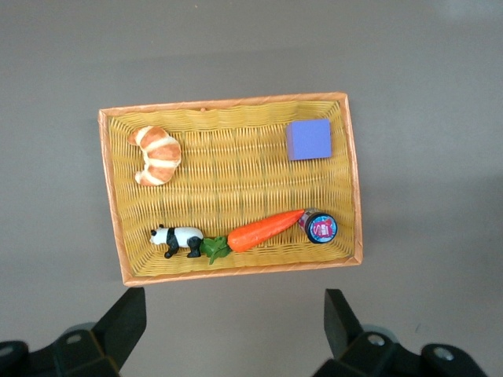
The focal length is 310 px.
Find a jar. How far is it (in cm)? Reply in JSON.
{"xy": [317, 223], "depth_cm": 46.8}
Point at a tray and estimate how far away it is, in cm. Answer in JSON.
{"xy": [236, 178], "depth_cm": 54.2}
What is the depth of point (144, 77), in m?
0.528
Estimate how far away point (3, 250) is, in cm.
53.3
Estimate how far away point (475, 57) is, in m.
0.553
